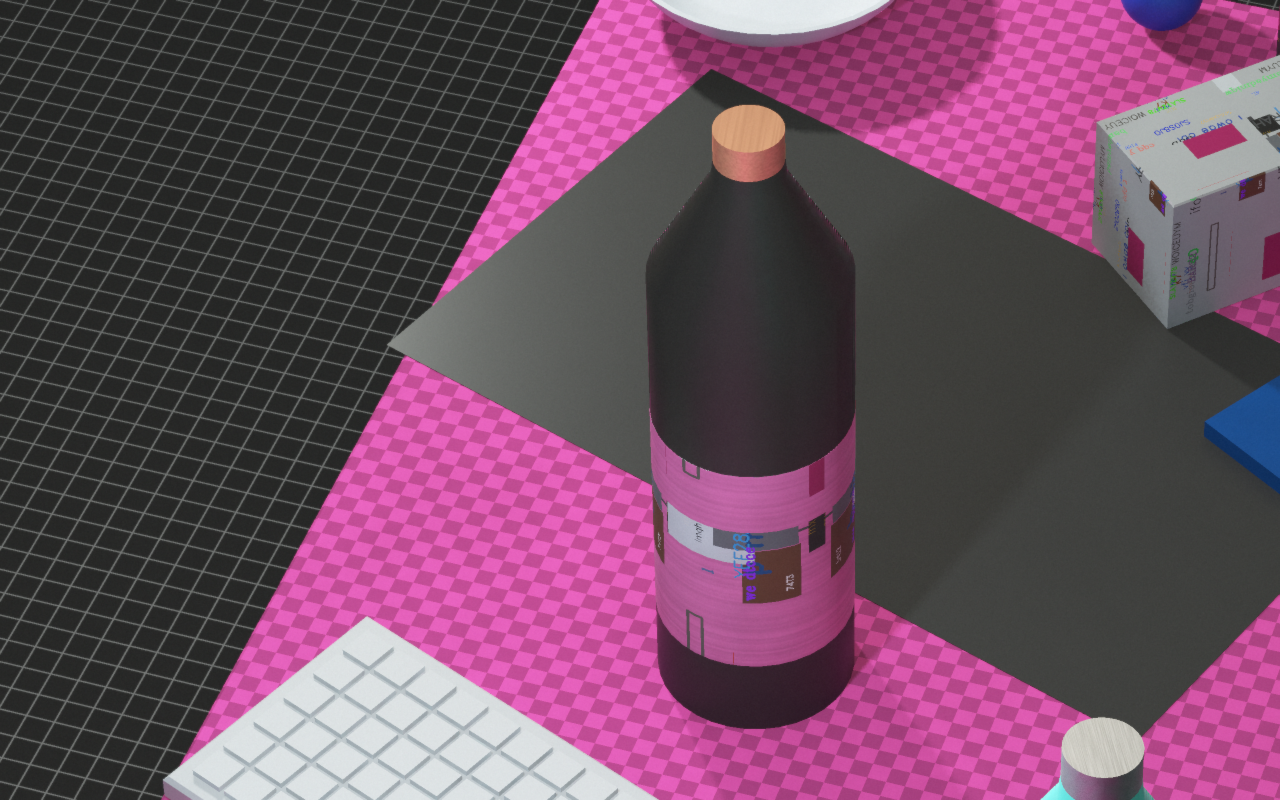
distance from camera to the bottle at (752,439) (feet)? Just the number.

7.7

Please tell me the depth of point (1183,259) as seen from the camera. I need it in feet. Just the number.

8.6

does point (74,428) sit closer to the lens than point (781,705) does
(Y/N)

N.

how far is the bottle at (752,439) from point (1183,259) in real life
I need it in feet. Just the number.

1.2

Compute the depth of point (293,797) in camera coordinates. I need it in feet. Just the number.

8.0

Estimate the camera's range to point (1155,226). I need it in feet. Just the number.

8.6

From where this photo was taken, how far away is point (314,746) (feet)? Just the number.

8.0

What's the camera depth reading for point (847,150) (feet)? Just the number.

9.0

